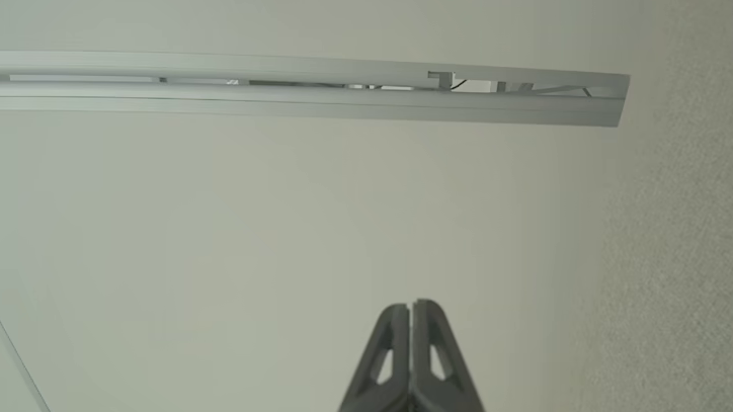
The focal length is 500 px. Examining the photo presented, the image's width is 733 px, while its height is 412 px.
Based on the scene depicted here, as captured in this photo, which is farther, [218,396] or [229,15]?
[218,396]

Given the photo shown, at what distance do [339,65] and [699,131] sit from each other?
506mm

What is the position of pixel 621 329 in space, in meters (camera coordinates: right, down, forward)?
(0.172, 0.082, 0.315)

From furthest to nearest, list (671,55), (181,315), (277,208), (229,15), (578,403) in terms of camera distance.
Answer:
(181,315)
(277,208)
(229,15)
(578,403)
(671,55)

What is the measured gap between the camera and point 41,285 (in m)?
0.842

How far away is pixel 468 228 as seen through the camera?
765 millimetres

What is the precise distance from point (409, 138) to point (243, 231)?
30.4 cm

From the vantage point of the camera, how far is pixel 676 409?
9.30 inches

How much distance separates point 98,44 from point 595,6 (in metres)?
0.634

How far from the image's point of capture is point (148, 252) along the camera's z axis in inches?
32.37

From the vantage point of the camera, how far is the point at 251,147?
0.746m

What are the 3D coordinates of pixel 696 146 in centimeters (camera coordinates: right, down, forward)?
(17.2, -3.2, 25.1)

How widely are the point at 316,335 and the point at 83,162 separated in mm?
454

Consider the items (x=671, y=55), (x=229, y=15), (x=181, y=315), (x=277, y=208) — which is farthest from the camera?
(x=181, y=315)

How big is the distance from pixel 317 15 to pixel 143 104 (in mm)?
257

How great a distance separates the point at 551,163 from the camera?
2.306 feet

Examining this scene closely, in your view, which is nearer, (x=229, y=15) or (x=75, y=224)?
(x=229, y=15)

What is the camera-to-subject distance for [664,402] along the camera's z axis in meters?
0.249

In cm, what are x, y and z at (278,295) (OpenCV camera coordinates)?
(-15.1, 15.5, 86.3)

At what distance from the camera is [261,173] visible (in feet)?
2.500

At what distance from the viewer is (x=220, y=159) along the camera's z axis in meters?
0.755

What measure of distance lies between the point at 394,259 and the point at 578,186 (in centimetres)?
30.3

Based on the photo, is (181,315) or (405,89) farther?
(181,315)
